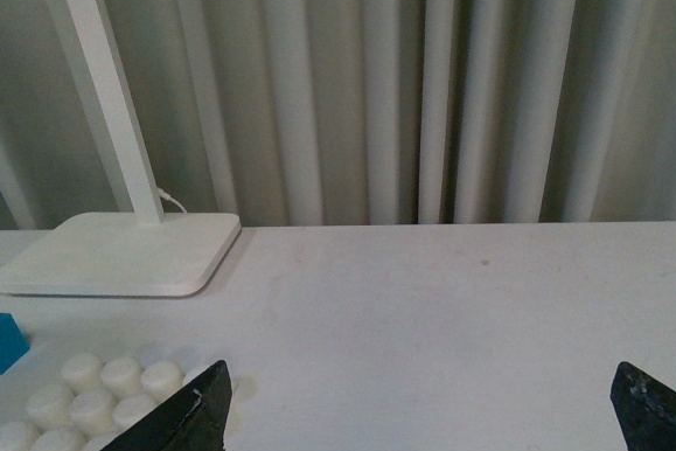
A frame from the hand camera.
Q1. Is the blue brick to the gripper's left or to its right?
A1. left

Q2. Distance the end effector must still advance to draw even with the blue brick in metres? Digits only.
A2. 0.208

